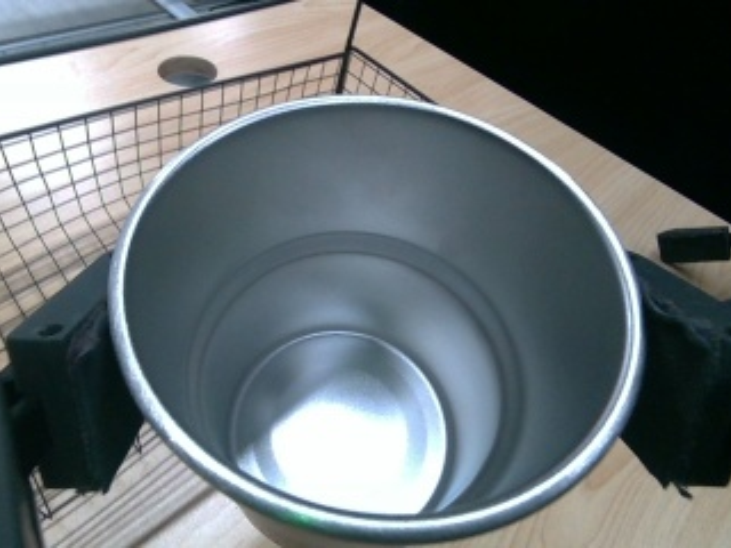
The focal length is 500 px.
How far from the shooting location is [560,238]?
88 mm

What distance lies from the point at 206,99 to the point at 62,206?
0.502 feet

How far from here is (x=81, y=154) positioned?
327 millimetres

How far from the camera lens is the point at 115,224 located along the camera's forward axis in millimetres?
293

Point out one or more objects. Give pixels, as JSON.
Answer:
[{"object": "cup", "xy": [378, 284]}]

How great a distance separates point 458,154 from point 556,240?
24mm

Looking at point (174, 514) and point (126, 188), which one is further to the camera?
point (126, 188)

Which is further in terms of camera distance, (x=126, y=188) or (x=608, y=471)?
(x=126, y=188)

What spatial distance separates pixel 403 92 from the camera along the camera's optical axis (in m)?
0.453

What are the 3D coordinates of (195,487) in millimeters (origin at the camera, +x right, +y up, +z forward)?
(-75, -94, 212)

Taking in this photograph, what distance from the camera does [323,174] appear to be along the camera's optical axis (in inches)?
3.88

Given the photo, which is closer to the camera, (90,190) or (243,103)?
(90,190)

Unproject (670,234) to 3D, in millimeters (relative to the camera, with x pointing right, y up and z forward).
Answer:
(214, 28, 360)

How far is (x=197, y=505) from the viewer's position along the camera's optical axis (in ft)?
0.684

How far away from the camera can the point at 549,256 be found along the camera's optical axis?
91 millimetres

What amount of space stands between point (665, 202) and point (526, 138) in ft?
0.412

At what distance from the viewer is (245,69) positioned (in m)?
0.435

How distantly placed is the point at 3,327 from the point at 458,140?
25.3cm
